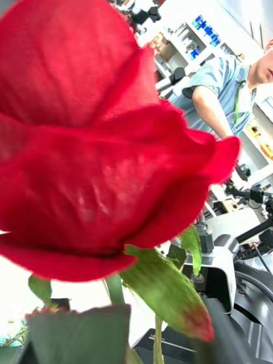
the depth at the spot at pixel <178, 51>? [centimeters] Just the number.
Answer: 559.9
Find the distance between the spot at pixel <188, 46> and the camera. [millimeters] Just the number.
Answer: 5507
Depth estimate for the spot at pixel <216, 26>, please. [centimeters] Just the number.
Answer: 444.7
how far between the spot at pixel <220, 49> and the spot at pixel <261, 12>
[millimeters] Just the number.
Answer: 980
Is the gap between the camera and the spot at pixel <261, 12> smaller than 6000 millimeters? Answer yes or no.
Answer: yes
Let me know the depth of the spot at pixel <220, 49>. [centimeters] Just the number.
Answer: 459.2
